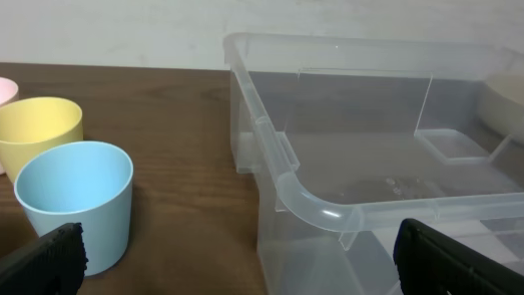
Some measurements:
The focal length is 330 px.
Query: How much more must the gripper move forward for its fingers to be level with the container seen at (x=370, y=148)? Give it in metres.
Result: 0.31 metres
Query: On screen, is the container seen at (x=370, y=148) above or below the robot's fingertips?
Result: Above
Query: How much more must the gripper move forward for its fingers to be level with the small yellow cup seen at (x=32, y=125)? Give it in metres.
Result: 0.21 metres
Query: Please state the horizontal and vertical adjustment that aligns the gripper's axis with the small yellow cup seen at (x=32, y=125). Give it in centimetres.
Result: Left 19 centimetres; down 7 centimetres
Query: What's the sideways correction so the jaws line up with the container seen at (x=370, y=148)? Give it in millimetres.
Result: Right 182 millimetres
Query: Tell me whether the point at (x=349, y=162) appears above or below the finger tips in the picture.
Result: Above
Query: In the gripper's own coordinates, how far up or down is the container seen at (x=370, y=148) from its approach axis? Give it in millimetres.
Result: Down 148 millimetres
